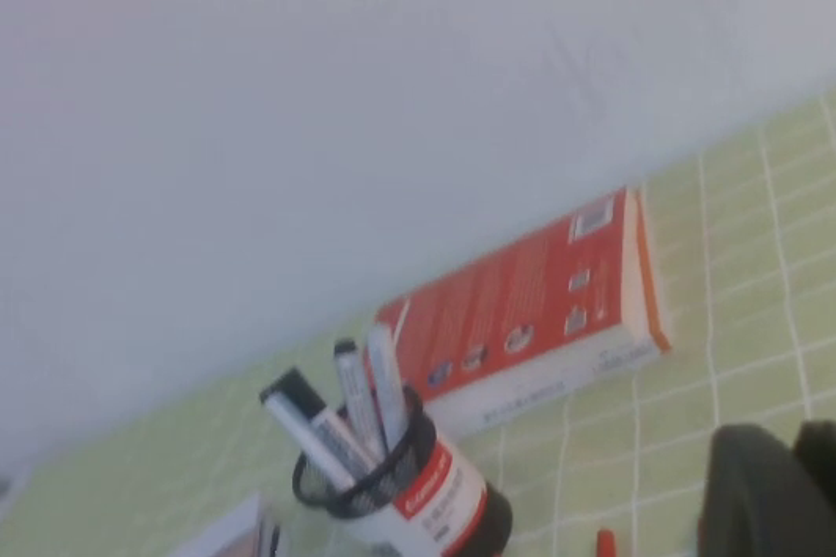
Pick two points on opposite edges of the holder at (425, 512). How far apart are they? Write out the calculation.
Real span ≈ 7.4 cm
Edges: (360, 541), (461, 456)
Apparent span = √((461 − 360)² + (541 − 456)²) = 132 px
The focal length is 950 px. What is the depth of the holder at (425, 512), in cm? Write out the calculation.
Distance = focal length × real span / apparent span = 950 × 7.4 / 132 = 53.3 cm
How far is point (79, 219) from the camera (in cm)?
93.2
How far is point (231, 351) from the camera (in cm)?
100.2
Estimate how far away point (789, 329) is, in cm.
53.3
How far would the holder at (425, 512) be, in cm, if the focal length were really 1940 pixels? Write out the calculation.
Distance = focal length × real span / apparent span = 1940 × 7.4 / 132 = 108.8 cm
